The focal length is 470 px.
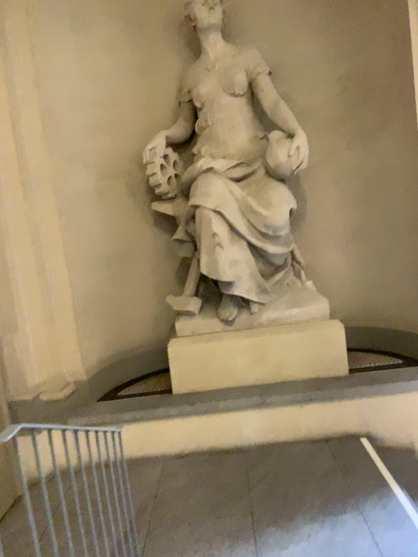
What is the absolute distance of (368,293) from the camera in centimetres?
476

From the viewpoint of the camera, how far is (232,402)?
392 cm

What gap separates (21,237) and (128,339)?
1.54 m

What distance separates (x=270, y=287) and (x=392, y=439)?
1678mm

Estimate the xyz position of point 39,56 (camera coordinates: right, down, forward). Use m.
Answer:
(-1.47, -1.89, 4.00)

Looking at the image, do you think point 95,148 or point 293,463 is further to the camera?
point 95,148

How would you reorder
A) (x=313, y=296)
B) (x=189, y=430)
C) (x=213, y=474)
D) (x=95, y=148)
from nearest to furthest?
(x=213, y=474) → (x=189, y=430) → (x=313, y=296) → (x=95, y=148)

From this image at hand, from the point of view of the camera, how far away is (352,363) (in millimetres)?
4434

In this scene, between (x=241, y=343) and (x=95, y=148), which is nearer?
(x=241, y=343)

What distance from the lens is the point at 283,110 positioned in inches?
162

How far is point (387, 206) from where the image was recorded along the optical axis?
4.45m

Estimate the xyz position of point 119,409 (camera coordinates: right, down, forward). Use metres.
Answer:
(-0.77, 1.13, 3.99)

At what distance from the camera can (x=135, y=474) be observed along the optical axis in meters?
3.75

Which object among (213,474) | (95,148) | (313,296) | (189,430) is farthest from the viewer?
(95,148)

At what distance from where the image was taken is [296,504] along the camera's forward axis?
10.3 ft

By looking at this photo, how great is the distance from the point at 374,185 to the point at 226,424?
8.61 feet

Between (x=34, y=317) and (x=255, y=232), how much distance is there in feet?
6.60

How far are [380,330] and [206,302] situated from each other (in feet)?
5.99

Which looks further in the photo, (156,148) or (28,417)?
(156,148)

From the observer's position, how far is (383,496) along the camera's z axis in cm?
315

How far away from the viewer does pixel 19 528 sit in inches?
129

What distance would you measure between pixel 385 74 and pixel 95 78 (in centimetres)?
272

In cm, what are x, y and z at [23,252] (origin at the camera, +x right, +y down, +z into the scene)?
(-157, -21, 394)
